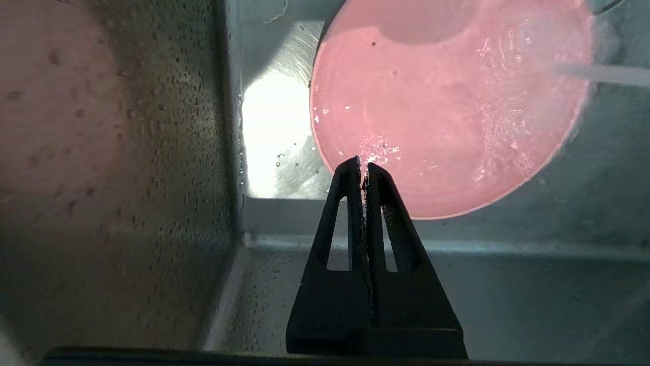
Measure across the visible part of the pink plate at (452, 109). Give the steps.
True size ≈ 19.7 cm
Edges: (311, 109), (581, 109)
Size in the image = 581 - 311 = 270 px
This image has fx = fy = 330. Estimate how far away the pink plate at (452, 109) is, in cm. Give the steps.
Distance = focal length · true size / size in the image = 330 · 19.7 / 270 = 24.1 cm
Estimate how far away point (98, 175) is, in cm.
11.5
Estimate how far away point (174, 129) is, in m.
0.17
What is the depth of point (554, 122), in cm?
24.6
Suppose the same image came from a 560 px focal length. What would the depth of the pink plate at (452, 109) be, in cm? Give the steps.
Distance = focal length · true size / size in the image = 560 · 19.7 / 270 = 40.9 cm
